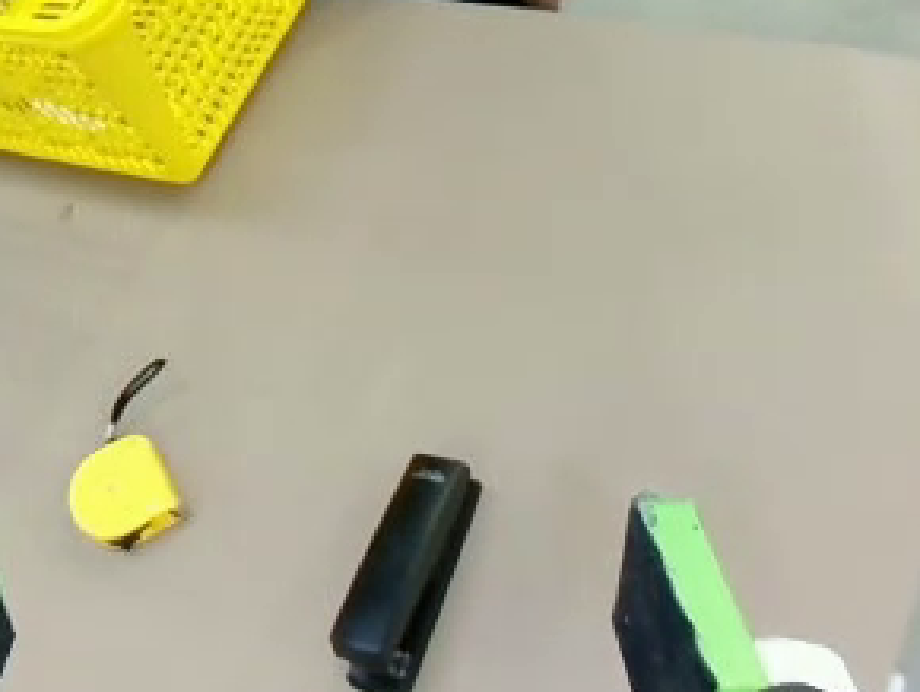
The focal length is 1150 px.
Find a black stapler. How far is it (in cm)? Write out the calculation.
Pixel: (410, 572)
Opposite edges: (360, 691), (445, 458)
Apparent size = √((445 − 360)² + (691 − 458)²) = 248 px
Real size ≈ 12.2 cm
Depth = focal length × real size / apparent size = 1150 × 12.2 / 248 = 56.6 cm
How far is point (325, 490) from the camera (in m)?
0.608
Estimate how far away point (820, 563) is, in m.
0.489
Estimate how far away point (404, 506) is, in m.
0.545
